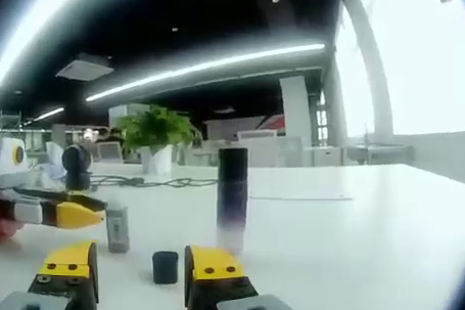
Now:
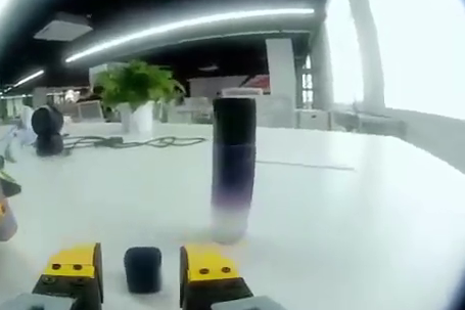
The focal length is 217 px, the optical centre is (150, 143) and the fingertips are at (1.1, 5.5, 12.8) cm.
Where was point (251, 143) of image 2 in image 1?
[246, 179]
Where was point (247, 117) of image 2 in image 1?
[242, 159]
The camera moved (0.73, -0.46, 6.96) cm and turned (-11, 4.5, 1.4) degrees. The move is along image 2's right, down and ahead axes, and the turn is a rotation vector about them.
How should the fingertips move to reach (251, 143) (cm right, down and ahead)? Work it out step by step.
In image 1: (246, 179)
Lens distortion: too large to triangulate
Estimated depth ≈ 15.4 cm
Right of the camera ≈ 7.8 cm
Down from the camera ≈ 0.1 cm
Offset = (right, down, depth) - fingertips = (7.8, 0.1, 15.4) - (1.1, 5.5, 12.8) = (6.7, -5.4, 2.6) cm
Would closing now pinch that exact spot? no
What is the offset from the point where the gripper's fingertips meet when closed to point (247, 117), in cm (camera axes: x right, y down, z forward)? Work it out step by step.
In image 1: (242, 159)
Lens distortion: small
With the camera's turn undone = (242, 159) rotated by (11, -4.5, -1.4) degrees = (223, 115)
Shift in x = 223 - 247 = -24 px
Pixels from centre = 223 - 150 = 73 px
Depth = (focal length * move right - pixels from centre * move ahead) / shift = (217 * 0.73 - 73 * 6.96) / (-24) = (158.41 - 508.08) / (-24) = -349.67 / (-24) = 14.6 cm
Right of the camera ≈ 7.1 cm
Down from the camera ≈ -1.9 cm
Offset = (right, down, depth) - fingertips = (7.1, -1.9, 14.6) - (1.1, 5.5, 12.8) = (6.0, -7.4, 1.8) cm
Would closing now pinch that exact spot? no
